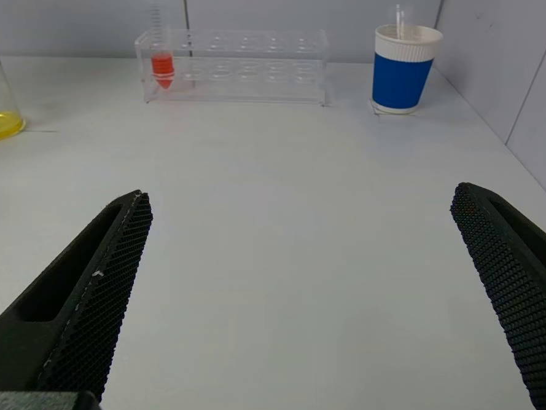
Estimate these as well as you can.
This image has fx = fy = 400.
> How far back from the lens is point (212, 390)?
0.215 m
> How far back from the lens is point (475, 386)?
0.219 m
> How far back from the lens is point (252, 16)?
0.640 m
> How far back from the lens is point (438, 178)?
0.388 m
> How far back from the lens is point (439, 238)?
0.318 m
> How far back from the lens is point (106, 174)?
0.384 m
